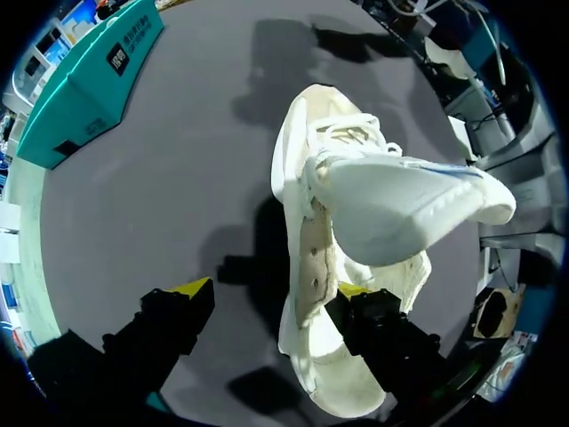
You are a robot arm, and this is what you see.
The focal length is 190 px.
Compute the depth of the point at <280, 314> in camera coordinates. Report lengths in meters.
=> 0.177m, roughly.
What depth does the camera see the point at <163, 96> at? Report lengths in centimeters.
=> Around 20.4cm.
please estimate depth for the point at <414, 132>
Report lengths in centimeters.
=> Approximately 21.3cm.
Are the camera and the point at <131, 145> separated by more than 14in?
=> No
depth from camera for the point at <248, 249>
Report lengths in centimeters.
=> Depth: 18.4cm.
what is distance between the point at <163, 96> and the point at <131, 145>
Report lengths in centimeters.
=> It comes to 8.8cm.
